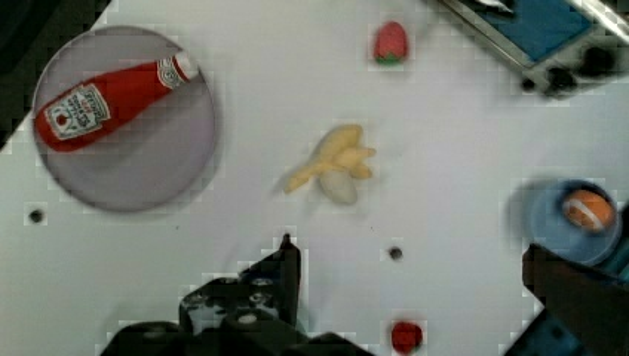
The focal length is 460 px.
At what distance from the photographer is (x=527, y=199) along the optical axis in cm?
57.6

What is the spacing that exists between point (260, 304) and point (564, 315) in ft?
0.31

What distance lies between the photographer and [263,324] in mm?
99

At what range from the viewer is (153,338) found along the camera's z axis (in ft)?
0.31

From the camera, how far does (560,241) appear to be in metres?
0.57

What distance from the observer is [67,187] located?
0.57 meters

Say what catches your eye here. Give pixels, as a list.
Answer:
- banana [334,168]

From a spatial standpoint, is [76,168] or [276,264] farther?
[76,168]

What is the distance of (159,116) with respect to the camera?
0.57 metres

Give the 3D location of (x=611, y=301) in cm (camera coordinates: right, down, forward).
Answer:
(7.6, 3.3, 11.9)

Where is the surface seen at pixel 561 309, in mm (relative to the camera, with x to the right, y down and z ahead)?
(75, 42, 143)

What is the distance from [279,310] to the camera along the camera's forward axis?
11.0 centimetres

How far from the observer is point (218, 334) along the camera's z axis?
103 millimetres

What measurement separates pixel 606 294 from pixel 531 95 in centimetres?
52.7

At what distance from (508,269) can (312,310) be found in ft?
0.82
